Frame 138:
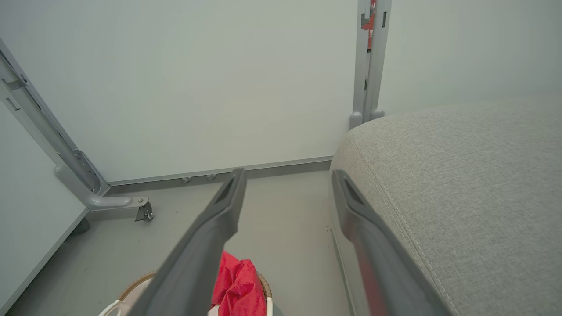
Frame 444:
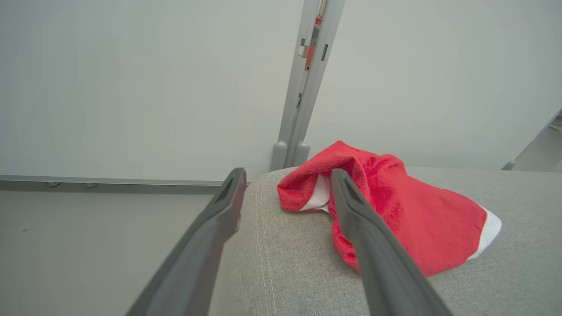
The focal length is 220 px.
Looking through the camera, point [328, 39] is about 0.488 m away.
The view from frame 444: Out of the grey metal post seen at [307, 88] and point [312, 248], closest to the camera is point [312, 248].
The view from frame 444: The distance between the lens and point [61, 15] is 0.372 m.
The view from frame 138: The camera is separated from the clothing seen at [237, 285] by 0.347 m.
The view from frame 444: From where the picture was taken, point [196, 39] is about 0.440 m away.
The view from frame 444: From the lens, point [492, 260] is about 0.234 m away.
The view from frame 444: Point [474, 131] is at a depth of 0.731 m.
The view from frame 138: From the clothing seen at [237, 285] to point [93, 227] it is 0.738 m.
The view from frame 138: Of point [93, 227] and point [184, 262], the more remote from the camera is point [93, 227].
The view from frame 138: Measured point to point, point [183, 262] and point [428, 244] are 0.239 m apart.
